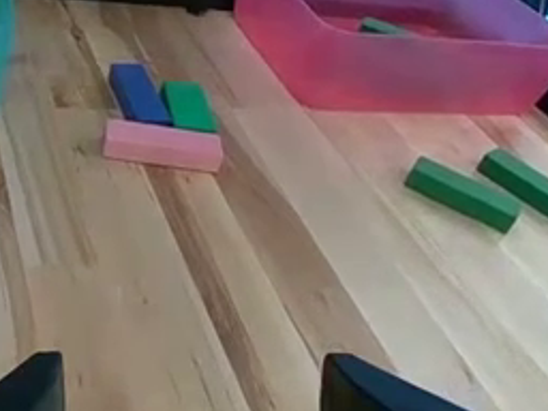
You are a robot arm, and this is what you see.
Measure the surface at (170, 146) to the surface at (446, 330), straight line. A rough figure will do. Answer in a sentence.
That's roughly 193 millimetres.
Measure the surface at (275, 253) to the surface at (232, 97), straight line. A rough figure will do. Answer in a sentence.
That's roughly 177 millimetres.
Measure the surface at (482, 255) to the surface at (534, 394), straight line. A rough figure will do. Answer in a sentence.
That's roughly 111 millimetres.
